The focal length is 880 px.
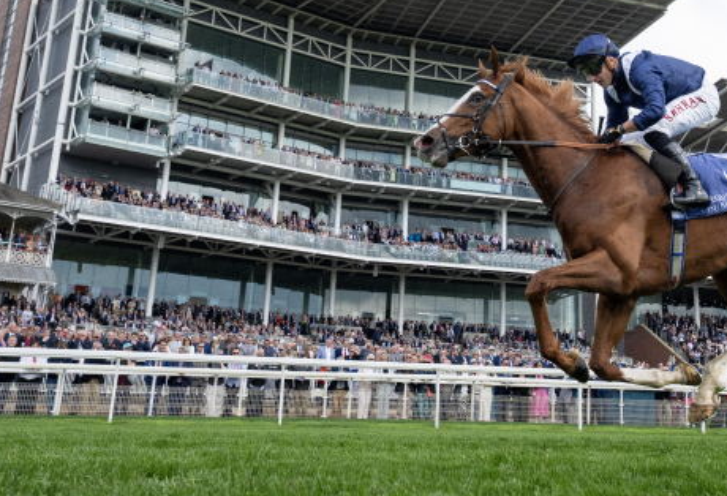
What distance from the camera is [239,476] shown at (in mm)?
4724

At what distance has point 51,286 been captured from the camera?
3733 cm

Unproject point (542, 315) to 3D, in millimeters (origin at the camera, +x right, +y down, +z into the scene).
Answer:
(1298, 487, 6329)

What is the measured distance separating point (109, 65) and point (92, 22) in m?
2.81

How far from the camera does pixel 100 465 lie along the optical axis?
5.22 m

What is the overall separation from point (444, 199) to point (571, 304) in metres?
8.96

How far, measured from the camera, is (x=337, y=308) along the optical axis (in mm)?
45799

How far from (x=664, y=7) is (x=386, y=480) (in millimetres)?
44795

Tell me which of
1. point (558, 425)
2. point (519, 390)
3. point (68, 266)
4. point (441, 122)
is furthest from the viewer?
point (68, 266)

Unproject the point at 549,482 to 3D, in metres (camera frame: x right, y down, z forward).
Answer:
(0.98, 1.23, 4.64)

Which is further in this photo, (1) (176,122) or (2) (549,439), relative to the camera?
(1) (176,122)

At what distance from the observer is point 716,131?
4468 centimetres

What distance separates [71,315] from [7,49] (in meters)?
26.5

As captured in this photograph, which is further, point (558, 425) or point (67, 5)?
point (67, 5)

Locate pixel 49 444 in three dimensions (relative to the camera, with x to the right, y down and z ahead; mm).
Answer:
(-2495, 1566, 7723)

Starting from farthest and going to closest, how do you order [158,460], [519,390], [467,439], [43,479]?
[519,390] > [467,439] > [158,460] > [43,479]

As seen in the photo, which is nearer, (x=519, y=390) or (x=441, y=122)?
(x=441, y=122)

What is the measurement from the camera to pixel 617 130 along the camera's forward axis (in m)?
6.56

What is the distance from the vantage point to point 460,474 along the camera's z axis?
514 cm

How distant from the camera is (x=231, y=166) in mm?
43138

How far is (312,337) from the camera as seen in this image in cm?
3886

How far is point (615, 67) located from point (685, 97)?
70 centimetres

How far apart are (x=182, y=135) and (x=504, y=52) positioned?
20.5 m
